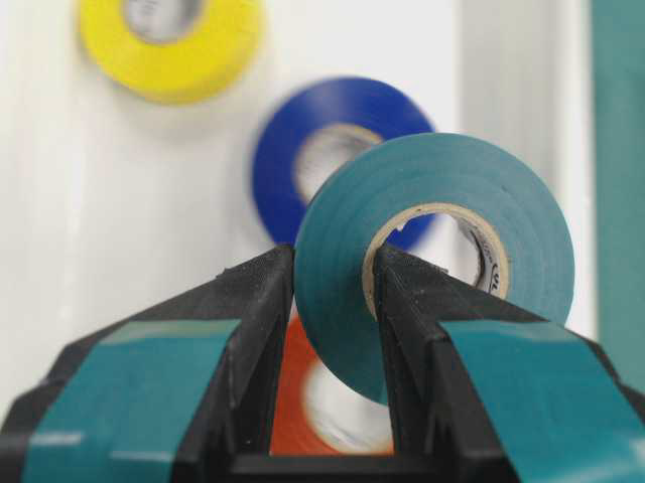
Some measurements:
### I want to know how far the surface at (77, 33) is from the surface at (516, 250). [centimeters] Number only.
21.6

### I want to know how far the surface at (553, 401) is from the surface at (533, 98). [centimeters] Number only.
16.9

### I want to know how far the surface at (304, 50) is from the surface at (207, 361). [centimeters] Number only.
19.8

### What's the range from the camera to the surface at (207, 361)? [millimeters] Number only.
87

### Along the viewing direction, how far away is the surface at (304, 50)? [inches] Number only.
10.3

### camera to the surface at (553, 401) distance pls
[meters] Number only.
0.072

